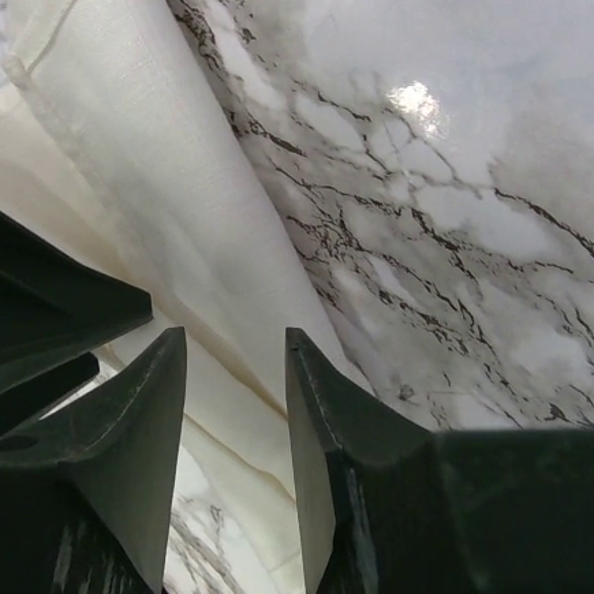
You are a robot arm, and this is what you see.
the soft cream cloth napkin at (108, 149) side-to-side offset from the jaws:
left: 0.042 meters
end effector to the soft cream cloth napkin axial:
0.064 meters
